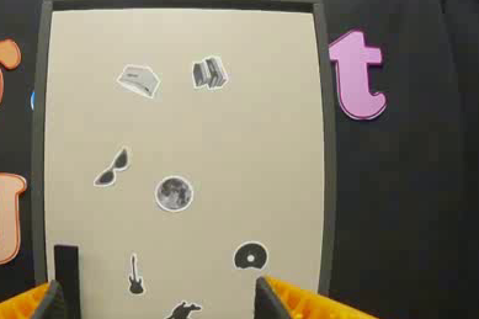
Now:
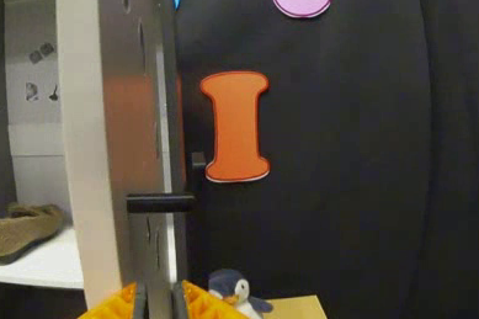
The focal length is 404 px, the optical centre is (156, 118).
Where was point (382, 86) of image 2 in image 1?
[426, 183]
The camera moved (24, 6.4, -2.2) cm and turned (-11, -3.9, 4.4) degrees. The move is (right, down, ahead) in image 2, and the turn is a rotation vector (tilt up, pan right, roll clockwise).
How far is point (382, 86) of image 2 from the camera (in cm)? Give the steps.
In image 1: (426, 183)
Lens distortion: too large to triangulate
Estimated depth: about 90.8 cm
